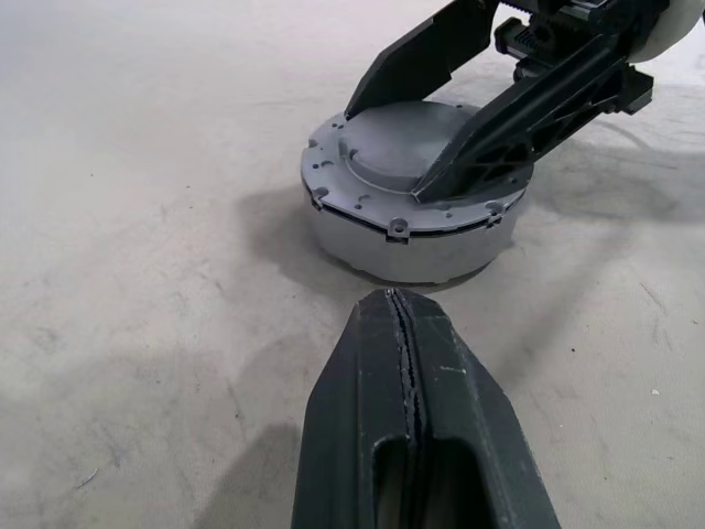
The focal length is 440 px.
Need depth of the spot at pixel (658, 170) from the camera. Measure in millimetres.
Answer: around 217mm
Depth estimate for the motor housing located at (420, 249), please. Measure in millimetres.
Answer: around 151mm
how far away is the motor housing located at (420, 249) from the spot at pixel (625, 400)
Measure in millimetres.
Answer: around 81mm
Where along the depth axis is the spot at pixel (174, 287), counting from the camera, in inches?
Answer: around 7.0in
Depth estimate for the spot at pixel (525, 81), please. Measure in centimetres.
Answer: around 14.0cm
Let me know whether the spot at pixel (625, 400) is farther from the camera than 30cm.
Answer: no
